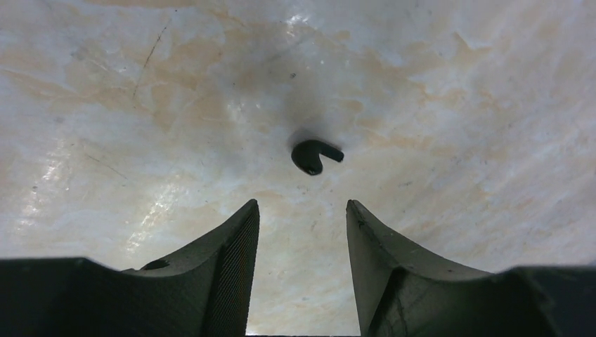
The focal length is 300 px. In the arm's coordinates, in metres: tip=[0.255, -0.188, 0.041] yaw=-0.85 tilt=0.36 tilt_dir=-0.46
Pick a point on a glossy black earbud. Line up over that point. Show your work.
Glossy black earbud: pixel (307, 151)
Spot straight below the gripper: (286, 170)
Error right in the picture ~ 0.011 m
Error up in the picture ~ 0.014 m
Picture right, in the arm's axes = (cos(yaw), sin(yaw)) = (cos(-0.85), sin(-0.85)) = (0.660, -0.751)
Picture up, in the arm's axes = (-sin(yaw), cos(yaw)) = (0.751, 0.660)
Move = error right * picture right + error up * picture up = 0.011 * (0.660, -0.751) + 0.014 * (0.751, 0.660) = (0.018, 0.001) m
New position = tip + move = (0.255, -0.188) + (0.018, 0.001) = (0.273, -0.187) m
Distance to move = sqrt(0.018**2 + 0.001**2) = 0.018 m
Already lined up (within 0.02 m)? 0.018 < 0.02, so yes
